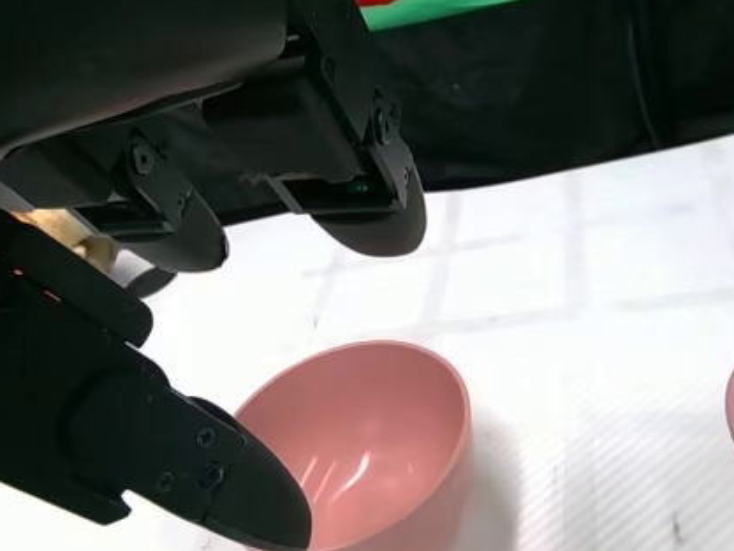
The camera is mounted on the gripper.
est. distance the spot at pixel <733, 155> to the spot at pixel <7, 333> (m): 0.498
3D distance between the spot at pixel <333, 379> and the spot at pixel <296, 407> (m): 0.024
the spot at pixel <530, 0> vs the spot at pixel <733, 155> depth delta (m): 0.248
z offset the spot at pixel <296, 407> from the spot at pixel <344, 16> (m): 0.247
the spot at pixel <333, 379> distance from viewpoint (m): 0.367
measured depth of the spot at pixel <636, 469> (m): 0.316
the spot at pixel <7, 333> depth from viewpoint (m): 0.087
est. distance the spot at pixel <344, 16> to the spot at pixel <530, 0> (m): 0.682
